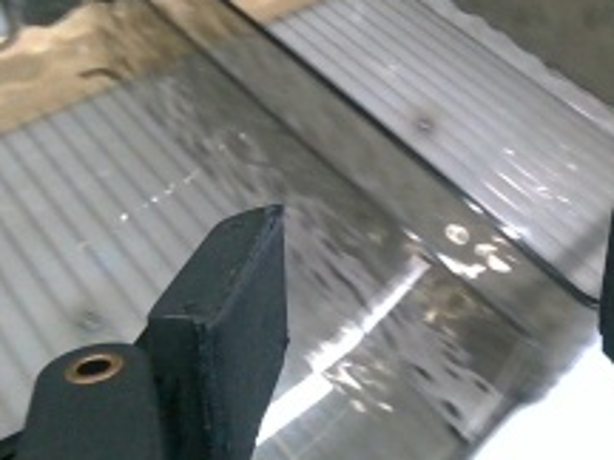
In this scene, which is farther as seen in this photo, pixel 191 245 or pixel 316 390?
pixel 191 245

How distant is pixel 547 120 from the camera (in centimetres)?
30.2

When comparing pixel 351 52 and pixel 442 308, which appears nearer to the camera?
pixel 442 308

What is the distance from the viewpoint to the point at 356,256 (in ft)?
0.678

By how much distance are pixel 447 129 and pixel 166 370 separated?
9.86 inches

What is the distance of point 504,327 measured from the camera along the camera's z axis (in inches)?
6.14

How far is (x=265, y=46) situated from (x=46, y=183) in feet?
0.386

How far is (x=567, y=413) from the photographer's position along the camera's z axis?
8.55 inches

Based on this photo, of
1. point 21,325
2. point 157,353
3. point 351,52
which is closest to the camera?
point 157,353

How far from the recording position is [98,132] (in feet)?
0.970

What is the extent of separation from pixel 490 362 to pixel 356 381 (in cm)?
6.6

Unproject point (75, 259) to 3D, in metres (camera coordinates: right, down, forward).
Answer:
(-0.089, 0.011, 0.255)

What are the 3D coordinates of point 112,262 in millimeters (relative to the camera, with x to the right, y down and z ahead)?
(-75, 13, 253)

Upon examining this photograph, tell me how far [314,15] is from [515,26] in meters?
0.115

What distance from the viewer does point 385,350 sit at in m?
0.227

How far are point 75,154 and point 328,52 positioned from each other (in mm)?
138

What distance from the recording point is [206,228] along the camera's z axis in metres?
0.263

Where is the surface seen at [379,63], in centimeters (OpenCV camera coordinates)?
(4.0, -9.0, 32.7)

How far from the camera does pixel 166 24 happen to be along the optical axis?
0.228 meters

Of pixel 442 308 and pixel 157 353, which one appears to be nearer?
pixel 157 353

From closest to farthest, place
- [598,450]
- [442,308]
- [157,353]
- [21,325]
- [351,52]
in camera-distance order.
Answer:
[157,353] < [442,308] < [598,450] < [21,325] < [351,52]

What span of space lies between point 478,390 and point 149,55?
18.8cm

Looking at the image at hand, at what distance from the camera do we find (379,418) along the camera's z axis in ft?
0.708
